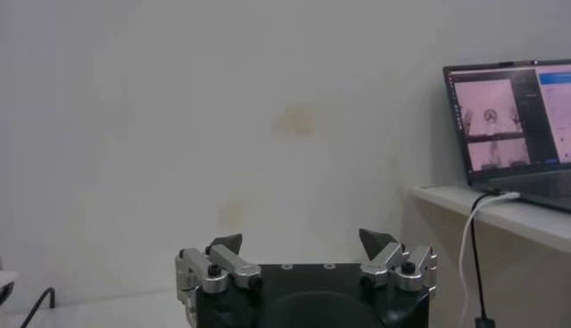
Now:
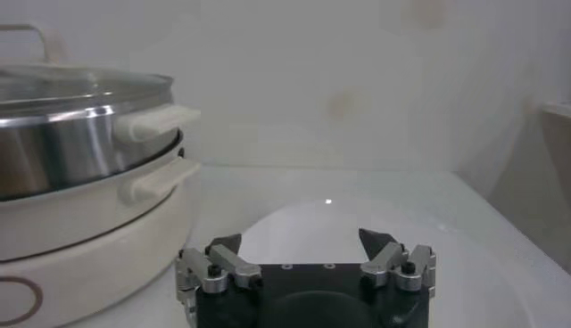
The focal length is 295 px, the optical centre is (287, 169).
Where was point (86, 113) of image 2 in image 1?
out of view
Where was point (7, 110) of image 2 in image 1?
out of view
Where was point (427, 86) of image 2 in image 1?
[310, 185]
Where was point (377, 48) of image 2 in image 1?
[257, 158]
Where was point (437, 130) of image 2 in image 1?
[329, 224]
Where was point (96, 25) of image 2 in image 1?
out of view
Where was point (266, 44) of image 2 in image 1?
[145, 164]
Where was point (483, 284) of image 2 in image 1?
out of view
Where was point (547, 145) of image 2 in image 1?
[426, 223]
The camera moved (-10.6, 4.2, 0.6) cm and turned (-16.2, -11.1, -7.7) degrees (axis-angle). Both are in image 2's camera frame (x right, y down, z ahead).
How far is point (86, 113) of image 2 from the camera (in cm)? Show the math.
Same point in image 1: out of view, so can't triangulate
Depth by eye ≈ 24.3 cm
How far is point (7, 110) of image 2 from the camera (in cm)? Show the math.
Same point in image 1: out of view, so can't triangulate
Depth by eye ≈ 21.3 cm
